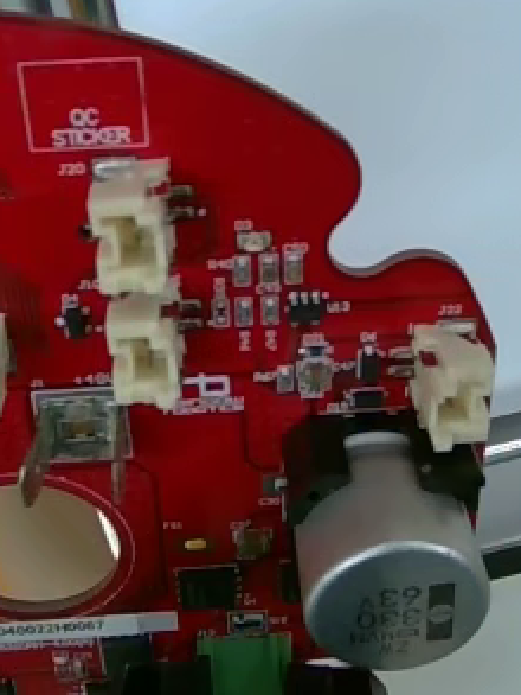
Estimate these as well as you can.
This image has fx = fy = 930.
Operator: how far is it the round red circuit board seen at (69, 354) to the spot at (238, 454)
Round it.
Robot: Looks like 0.02 m.
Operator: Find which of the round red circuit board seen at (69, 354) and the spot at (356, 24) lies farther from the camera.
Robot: The spot at (356, 24) sits farther back.
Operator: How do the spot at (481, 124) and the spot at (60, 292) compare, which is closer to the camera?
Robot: The spot at (60, 292), it seems.
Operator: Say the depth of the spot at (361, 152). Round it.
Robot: Depth: 0.21 m.
